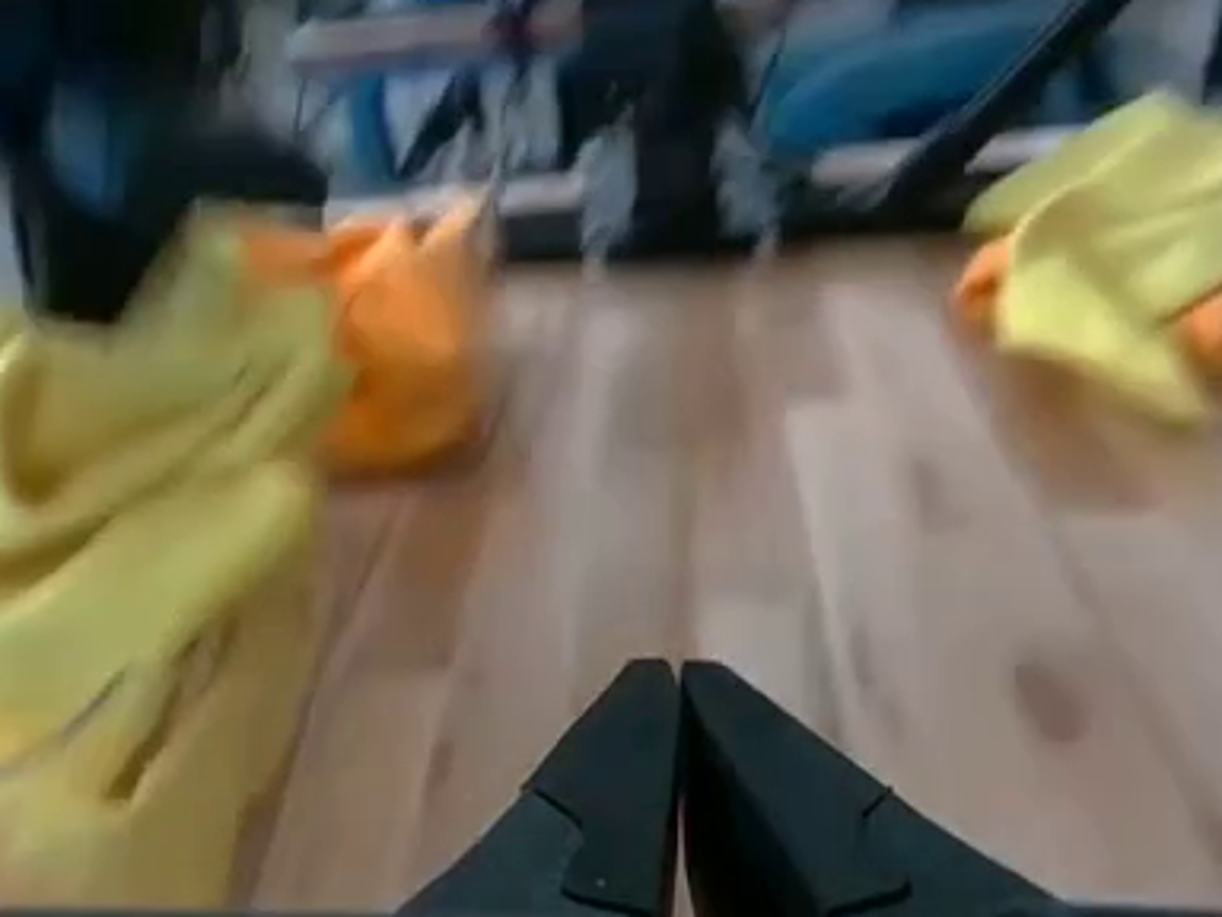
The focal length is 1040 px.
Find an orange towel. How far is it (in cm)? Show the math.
Location: (402, 272)
Edge pixels: (362, 220), (384, 468)
Size in the image = √((384 - 362)² + (468 - 220)²) = 249 px
True size ≈ 11.8 cm
Distance = focal length · true size / size in the image = 1040 · 11.8 / 249 = 49.3 cm
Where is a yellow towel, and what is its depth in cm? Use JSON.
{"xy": [1194, 202], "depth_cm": 46.9}
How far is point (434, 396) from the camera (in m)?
0.457
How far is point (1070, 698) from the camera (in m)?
0.320
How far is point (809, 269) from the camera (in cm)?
61.3
